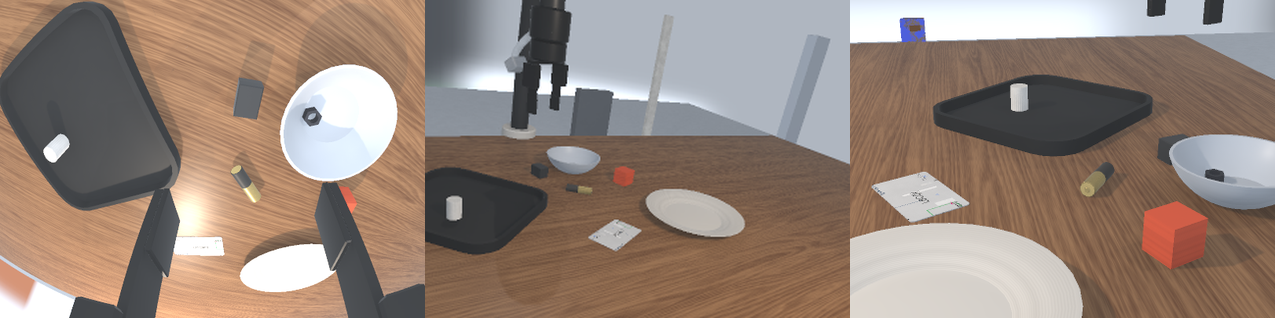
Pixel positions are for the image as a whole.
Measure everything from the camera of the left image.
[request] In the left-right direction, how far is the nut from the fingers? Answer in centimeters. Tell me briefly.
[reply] About 7 centimetres right.
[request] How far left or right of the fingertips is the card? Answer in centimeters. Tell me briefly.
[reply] I'd say 7 centimetres left.
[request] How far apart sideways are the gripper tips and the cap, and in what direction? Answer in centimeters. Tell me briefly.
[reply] Approximately 21 centimetres left.
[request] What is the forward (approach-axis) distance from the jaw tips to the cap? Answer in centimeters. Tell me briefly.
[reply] The cap: 11 centimetres.
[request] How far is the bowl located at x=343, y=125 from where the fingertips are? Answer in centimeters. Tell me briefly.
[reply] 18 centimetres.
